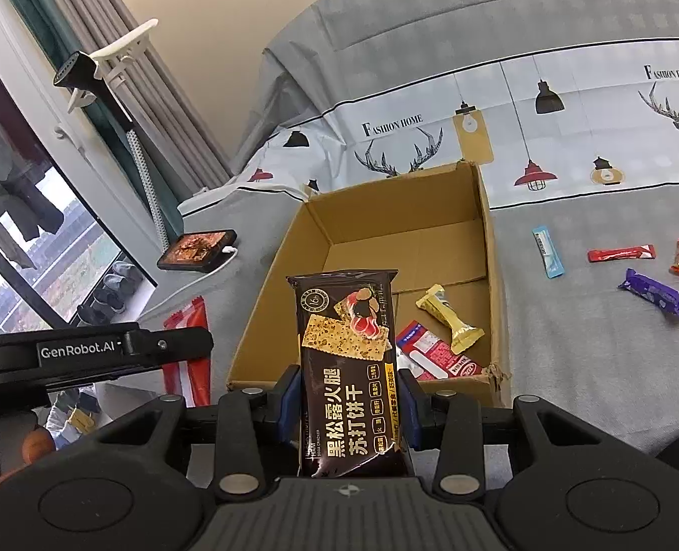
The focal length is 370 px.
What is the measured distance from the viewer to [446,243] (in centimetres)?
54.4

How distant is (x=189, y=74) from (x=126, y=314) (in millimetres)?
1830

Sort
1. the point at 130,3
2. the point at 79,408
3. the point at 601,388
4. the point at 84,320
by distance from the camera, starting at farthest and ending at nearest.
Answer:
1. the point at 84,320
2. the point at 79,408
3. the point at 130,3
4. the point at 601,388

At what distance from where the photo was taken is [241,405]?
88 mm

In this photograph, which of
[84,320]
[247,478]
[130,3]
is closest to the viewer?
[247,478]

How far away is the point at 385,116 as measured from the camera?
28.30 inches

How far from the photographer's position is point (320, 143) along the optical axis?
77.2 cm

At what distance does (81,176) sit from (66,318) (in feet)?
5.59

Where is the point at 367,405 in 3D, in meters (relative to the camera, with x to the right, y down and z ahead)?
(0.009, 0.042, 0.115)

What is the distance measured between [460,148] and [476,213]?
0.681 ft

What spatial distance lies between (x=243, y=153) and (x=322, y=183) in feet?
0.86

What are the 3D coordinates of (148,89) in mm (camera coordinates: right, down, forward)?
(-567, -551, 906)

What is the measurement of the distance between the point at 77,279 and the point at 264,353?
8.569ft

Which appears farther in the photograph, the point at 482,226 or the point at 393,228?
the point at 393,228

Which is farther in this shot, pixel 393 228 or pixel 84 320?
pixel 84 320

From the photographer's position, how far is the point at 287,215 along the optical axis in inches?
24.32

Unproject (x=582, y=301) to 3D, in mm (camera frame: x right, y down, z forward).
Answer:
(304, 30, 400)

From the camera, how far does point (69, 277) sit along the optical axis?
2236 mm

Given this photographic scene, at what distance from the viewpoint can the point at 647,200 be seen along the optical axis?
0.44m

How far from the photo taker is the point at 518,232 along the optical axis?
533mm

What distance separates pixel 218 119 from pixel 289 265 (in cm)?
81.4

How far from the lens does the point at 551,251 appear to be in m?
0.47
